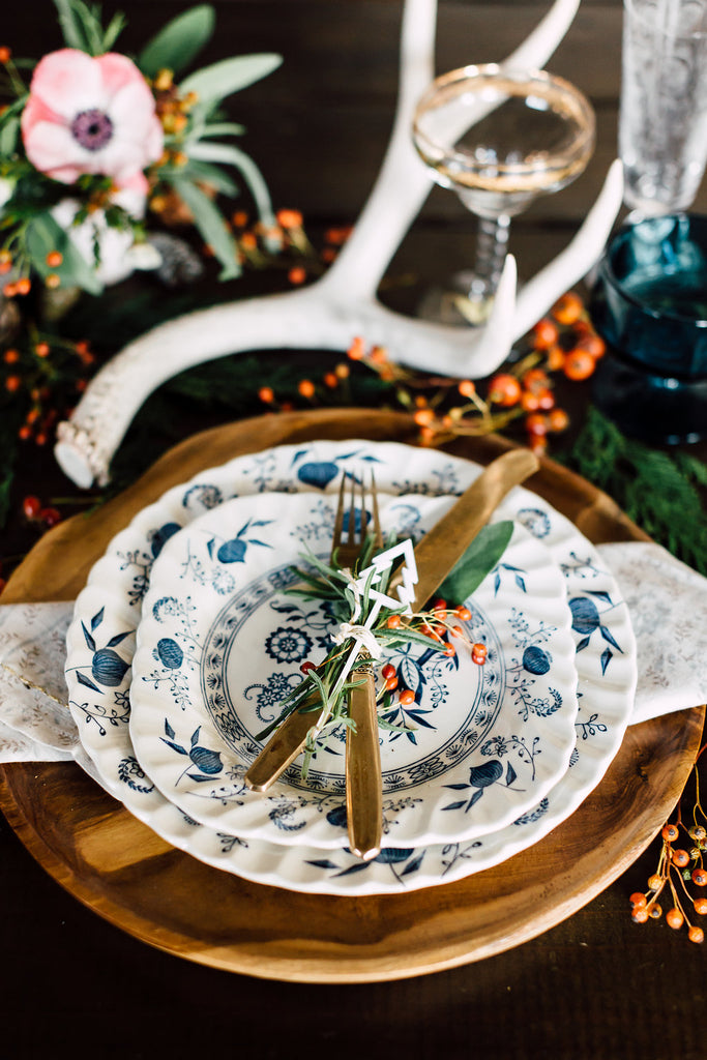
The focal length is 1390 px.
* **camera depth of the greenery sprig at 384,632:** 603 millimetres.
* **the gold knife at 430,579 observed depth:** 625 millimetres.
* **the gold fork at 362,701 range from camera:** 585 millimetres.
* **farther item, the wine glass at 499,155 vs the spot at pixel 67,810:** The wine glass at 499,155.
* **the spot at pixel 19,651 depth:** 624 millimetres.
